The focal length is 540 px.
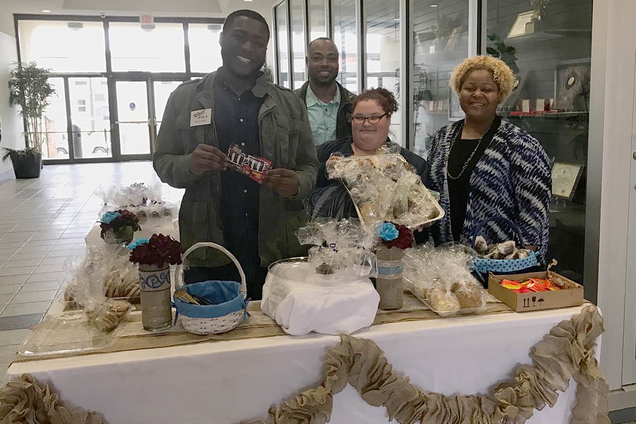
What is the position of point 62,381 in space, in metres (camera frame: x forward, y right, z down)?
(1.38, -0.65, 0.43)

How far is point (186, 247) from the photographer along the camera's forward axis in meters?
2.00

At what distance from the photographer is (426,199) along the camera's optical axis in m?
1.88

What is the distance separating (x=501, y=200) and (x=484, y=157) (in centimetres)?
18

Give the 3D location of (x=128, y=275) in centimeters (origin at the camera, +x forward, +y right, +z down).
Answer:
(186, -66, 22)

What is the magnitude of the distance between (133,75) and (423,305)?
1364 cm

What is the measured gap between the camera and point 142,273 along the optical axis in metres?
1.52

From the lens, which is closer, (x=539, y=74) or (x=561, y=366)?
(x=561, y=366)

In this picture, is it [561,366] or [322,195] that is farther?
[322,195]

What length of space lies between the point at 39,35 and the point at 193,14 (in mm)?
3839

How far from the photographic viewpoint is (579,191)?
2.71 metres

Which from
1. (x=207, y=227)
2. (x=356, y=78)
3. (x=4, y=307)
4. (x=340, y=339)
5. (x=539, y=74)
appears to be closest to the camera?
(x=340, y=339)

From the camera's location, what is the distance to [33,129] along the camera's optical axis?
1241cm

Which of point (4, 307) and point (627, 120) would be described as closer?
point (627, 120)

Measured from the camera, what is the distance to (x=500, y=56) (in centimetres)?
352

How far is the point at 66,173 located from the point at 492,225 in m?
11.5

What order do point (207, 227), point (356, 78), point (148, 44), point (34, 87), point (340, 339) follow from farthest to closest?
point (148, 44), point (34, 87), point (356, 78), point (207, 227), point (340, 339)

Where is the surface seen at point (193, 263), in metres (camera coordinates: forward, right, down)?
(1.97, -0.46, 0.19)

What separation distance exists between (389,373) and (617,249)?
4.95 feet

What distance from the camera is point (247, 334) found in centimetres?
155

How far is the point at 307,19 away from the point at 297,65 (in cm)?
111

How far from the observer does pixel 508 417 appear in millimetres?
1584

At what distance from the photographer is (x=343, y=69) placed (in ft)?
20.4
